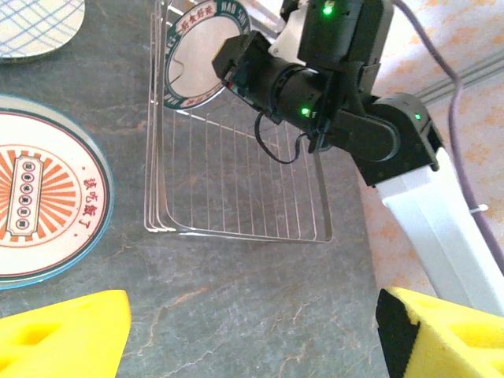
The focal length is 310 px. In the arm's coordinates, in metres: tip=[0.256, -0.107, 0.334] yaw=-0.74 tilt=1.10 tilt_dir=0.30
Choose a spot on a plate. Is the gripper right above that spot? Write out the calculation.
Plate: at (57, 181)
Going straight down, the gripper lands at: (29, 322)
Error right in the picture ≈ -0.012 m (measured parallel to the ground, though from here the point appears right of the landing spot)
Error up in the picture ≈ 0.146 m
Picture right, in the arm's axes = (cos(yaw), sin(yaw)) = (cos(-0.74), sin(-0.74)) = (0.738, -0.674)
Picture up, in the arm's axes = (-sin(yaw), cos(yaw)) = (0.674, 0.738)
Move = error right · picture right + error up · picture up = -0.012 · (0.738, -0.674) + 0.146 · (0.674, 0.738) = (0.090, 0.116) m
Target = tip + move = (0.256, -0.107) + (0.090, 0.116) = (0.346, 0.009) m
Length of the move = √(0.090² + 0.116²) = 0.147 m
Lined up (within 0.02 m)? 0.147 ≥ 0.02, so no
